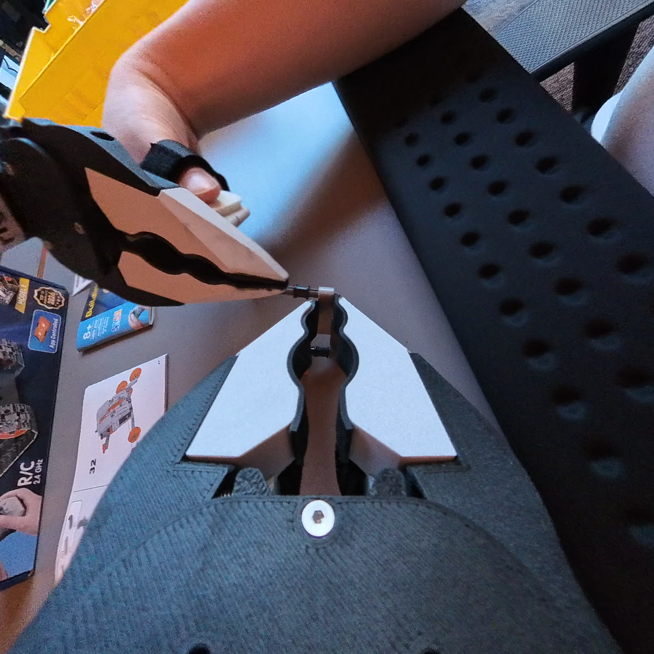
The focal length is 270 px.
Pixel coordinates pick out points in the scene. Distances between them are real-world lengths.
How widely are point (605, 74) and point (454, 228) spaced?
39.9cm

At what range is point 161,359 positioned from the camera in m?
0.258

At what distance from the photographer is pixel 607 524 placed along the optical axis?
100mm

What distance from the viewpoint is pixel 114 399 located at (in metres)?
0.272

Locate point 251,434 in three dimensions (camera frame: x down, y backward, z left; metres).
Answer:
(0.027, -0.069, 0.019)

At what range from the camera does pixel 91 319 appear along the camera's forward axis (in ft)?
1.053

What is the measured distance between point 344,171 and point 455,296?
5.83 inches

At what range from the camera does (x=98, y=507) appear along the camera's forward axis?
0.056 meters

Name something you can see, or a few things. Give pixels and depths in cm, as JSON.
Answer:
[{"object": "short black pin", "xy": [300, 291], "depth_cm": 13.8}, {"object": "small grey plastic beam", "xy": [325, 311], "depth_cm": 14.3}]

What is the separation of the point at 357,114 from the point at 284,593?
0.879 ft

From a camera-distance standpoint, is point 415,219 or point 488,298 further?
point 415,219

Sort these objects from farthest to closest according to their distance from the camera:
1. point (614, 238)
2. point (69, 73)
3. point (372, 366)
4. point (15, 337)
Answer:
point (69, 73) → point (15, 337) → point (614, 238) → point (372, 366)

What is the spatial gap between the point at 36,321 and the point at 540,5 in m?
0.666

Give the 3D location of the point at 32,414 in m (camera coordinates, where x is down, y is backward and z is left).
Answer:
(0.094, -0.296, 0.318)

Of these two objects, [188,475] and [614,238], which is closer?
[188,475]

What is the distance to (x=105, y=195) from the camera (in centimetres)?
12.9

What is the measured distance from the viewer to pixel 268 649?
37 millimetres

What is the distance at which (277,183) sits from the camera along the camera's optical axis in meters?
0.257
